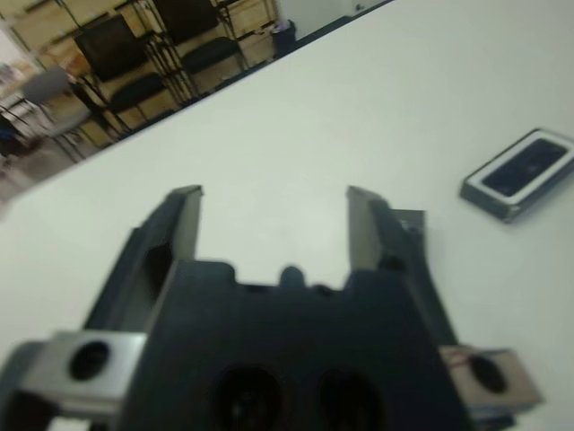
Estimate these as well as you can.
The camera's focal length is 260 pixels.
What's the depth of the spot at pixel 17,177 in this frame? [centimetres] approximately 261.8 centimetres
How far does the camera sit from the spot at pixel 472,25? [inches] approximately 17.8 inches
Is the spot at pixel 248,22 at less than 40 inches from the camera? nope
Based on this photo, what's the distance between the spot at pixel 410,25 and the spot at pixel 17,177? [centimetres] approximately 352.3 centimetres
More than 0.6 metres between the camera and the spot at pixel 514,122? nope
